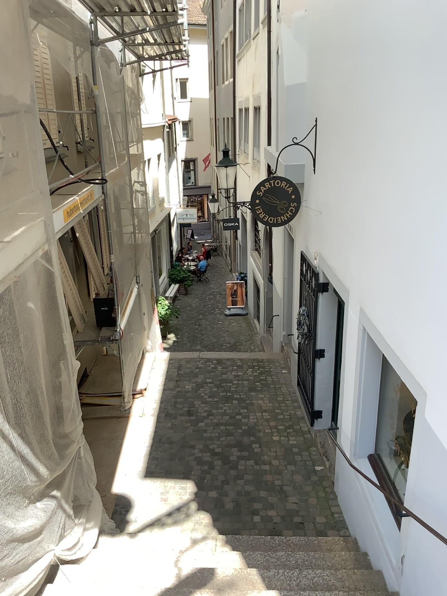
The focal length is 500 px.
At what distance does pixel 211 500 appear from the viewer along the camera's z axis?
493 cm

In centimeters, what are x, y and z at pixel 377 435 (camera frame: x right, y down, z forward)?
(131, 119, 426)

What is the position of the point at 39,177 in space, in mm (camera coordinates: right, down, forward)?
(-1198, -773, 3219)

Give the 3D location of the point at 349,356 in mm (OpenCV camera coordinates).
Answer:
(1147, 551, 4566)

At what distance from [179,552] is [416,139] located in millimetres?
3495

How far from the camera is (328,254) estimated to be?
4996 mm

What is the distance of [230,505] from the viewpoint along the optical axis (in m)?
4.85

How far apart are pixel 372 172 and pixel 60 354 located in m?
2.65

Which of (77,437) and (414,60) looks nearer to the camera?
(414,60)

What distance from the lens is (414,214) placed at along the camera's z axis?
9.16 feet

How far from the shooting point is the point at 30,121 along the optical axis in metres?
2.99

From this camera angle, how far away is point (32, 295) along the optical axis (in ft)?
10.3

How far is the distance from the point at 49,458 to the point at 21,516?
1.91 feet

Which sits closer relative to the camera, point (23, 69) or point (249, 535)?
point (23, 69)

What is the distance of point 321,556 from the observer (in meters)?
3.96

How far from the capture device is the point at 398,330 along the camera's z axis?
3119 millimetres

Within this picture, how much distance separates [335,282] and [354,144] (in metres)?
1.42

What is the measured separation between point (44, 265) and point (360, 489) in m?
3.14

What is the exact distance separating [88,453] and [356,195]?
3.28 meters

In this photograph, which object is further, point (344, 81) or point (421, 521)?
point (344, 81)

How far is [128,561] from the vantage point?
12.7 ft
